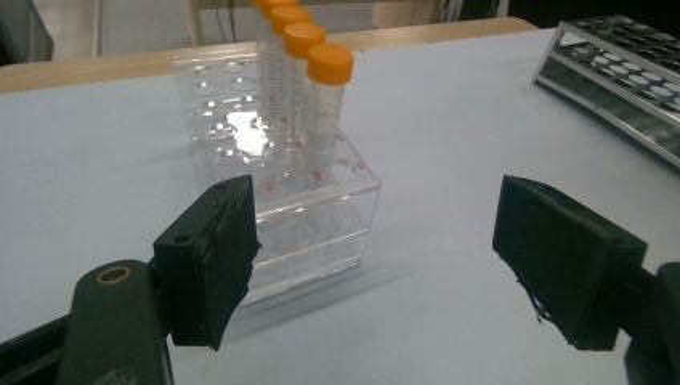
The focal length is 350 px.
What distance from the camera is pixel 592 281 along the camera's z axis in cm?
6.9

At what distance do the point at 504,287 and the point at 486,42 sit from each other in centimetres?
40.8

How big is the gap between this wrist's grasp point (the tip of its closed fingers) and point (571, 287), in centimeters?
5.8

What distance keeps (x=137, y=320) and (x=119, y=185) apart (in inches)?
9.27

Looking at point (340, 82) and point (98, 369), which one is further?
point (340, 82)

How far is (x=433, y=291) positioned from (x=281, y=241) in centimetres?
10.0

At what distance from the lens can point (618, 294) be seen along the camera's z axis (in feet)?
0.224

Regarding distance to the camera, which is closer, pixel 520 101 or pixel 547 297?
pixel 547 297

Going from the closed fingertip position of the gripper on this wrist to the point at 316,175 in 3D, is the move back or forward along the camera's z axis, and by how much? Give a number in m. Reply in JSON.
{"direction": "forward", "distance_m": 0.061}

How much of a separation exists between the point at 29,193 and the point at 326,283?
21.2cm

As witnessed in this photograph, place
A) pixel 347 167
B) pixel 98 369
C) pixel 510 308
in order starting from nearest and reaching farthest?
pixel 98 369 → pixel 347 167 → pixel 510 308

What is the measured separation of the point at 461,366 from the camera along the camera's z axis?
185mm

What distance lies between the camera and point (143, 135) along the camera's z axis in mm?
289

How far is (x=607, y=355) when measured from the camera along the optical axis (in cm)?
19.8

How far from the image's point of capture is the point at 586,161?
0.325m

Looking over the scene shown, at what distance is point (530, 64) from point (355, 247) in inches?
16.08

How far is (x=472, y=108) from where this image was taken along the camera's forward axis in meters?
0.371

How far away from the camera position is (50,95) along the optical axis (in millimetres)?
313

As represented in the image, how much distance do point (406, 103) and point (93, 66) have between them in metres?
0.354

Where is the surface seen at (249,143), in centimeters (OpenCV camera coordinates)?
(-4.9, -2.6, 18.7)

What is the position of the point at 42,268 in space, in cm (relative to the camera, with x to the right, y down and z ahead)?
(-17.2, 4.4, 19.9)

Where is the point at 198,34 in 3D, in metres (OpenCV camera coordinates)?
(-0.598, -0.668, 1.463)

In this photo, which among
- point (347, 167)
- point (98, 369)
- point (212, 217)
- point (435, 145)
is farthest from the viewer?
point (435, 145)

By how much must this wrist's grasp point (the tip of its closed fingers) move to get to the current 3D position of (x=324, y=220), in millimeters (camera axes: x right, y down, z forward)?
(-18, 8, 75)

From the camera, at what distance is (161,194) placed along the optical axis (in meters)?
0.247

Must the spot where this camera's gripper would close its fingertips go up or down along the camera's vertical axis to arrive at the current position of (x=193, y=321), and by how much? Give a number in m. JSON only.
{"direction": "down", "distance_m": 0.018}

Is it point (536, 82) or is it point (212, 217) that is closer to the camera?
point (212, 217)
